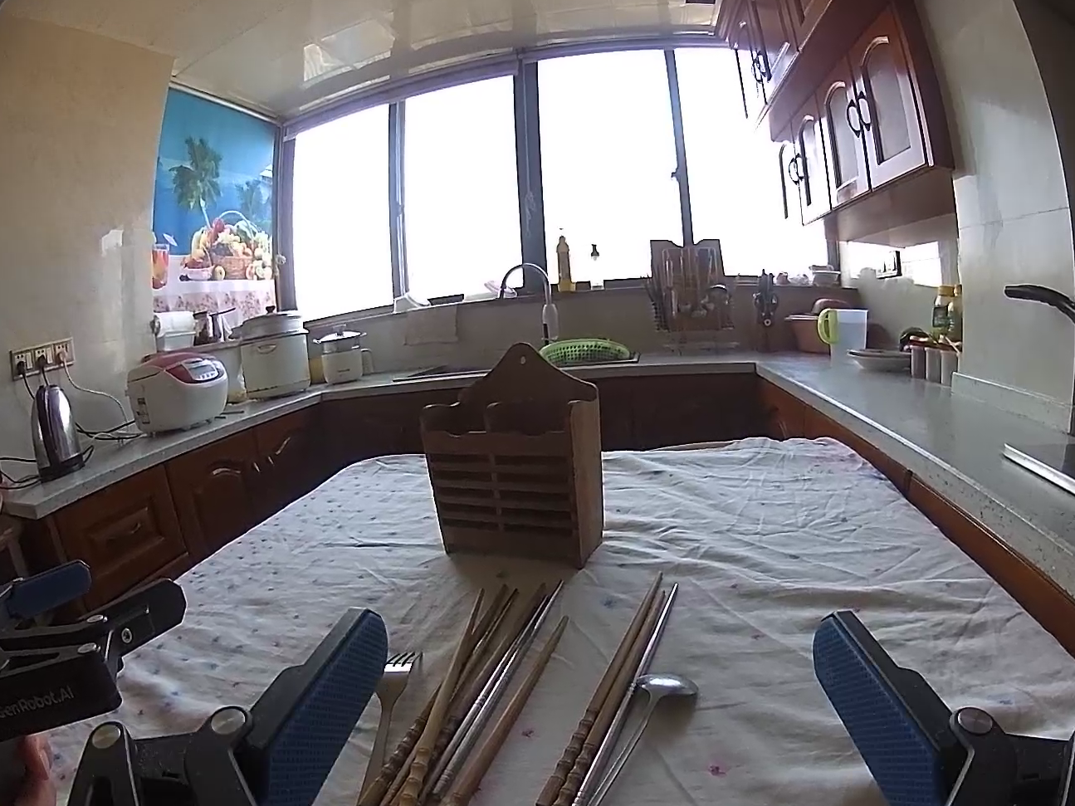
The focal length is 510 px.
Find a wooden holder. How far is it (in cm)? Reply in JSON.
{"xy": [517, 476], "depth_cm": 42.0}
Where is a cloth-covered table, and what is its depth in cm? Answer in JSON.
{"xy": [795, 559], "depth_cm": 39.9}
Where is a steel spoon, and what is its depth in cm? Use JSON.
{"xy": [604, 775], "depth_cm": 21.0}
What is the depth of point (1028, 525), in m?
0.290
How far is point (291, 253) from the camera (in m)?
2.132
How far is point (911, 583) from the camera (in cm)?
33.5
